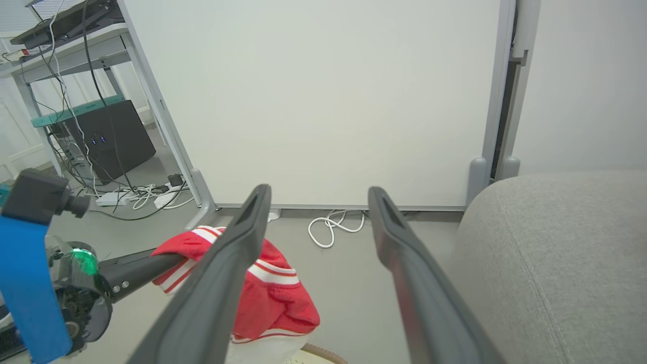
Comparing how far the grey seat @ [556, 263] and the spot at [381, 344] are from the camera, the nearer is the grey seat @ [556, 263].
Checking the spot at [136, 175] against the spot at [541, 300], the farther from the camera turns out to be the spot at [136, 175].
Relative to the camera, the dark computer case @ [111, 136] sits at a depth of 67 in.
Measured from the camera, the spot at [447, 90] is 23 in away.
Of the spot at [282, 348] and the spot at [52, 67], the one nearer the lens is the spot at [282, 348].
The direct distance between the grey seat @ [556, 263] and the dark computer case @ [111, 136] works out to 91 in.
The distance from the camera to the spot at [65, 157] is 62 in.
